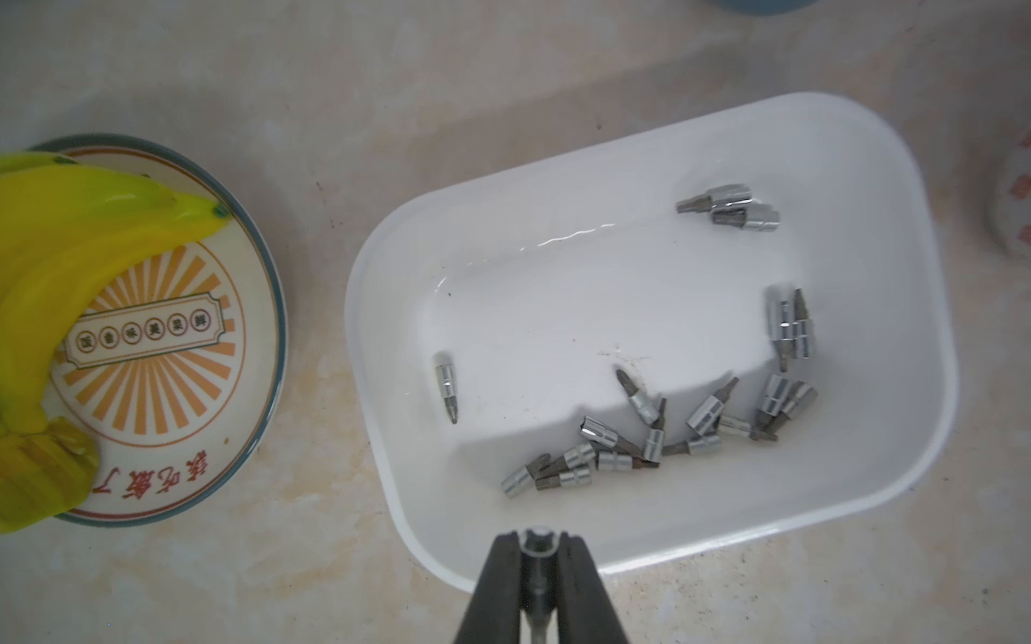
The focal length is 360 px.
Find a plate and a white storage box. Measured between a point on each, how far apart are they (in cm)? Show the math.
Plate: pixel (169, 360), depth ≈ 21.3 cm
White storage box: pixel (542, 269), depth ≈ 21.1 cm
Gap in the image plane ≈ 22.6 cm
Depth gap = 21.3 - 21.1 = 0.2 cm
Total distance = √(gap in the image plane² + depth gap²) = √(22.6² + 0.2²) = 22.6 cm
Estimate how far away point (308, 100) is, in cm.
21.1
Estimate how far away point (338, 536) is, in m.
0.219
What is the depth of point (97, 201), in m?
0.156
